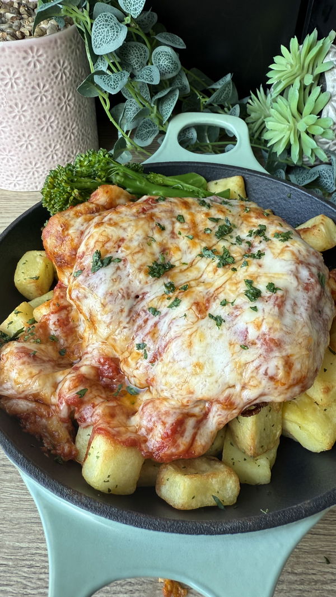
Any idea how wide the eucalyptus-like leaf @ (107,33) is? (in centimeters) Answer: roughly 3.2 centimeters
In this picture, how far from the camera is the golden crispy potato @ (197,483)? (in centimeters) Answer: roughly 46.5 centimeters
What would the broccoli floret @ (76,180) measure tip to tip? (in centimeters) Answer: roughly 6.2 centimeters
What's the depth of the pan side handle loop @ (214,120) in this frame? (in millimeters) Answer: roughly 640 millimeters
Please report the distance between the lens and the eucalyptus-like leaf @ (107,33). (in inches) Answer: roughly 24.0 inches
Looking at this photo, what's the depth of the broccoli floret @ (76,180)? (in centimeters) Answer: roughly 57.2 centimeters
